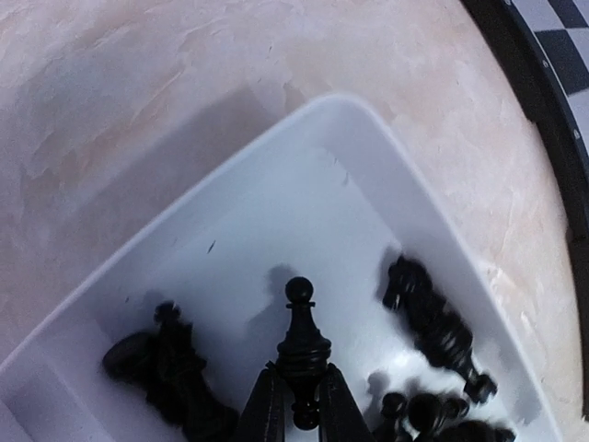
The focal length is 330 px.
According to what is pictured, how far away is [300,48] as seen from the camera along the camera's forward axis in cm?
10.6

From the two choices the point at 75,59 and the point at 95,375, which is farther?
the point at 75,59

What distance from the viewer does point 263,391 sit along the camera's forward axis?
0.247 feet

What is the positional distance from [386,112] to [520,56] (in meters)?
0.067

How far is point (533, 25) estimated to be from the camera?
9.7cm

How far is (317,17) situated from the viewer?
10.7 centimetres

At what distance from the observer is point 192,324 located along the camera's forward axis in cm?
9.7

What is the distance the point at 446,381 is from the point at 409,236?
58 millimetres

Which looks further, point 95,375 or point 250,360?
point 250,360

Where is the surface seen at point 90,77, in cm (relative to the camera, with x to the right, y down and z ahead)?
(-8.0, -5.6, 10.0)

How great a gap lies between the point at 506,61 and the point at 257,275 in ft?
0.439

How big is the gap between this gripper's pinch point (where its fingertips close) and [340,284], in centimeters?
3.4

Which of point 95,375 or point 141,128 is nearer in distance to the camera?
point 95,375

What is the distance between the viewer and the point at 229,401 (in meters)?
0.096

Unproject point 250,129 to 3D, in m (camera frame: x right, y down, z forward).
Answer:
(-0.015, -0.030, 0.104)

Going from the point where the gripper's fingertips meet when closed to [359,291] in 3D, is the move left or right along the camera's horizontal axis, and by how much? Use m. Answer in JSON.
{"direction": "right", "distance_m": 0.019}

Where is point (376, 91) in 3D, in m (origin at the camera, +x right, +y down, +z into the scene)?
(0.029, -0.046, 0.107)

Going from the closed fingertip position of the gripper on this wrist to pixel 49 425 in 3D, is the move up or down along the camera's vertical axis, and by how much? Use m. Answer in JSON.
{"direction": "down", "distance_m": 0.036}

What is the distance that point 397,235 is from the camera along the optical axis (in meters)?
0.101

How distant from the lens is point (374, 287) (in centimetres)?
10.1

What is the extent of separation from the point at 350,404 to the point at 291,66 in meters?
0.106

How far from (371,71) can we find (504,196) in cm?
7.0

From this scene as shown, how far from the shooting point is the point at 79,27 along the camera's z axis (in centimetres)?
10.1

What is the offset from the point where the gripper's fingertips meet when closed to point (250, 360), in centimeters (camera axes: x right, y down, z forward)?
(-1.6, -0.6, 0.3)
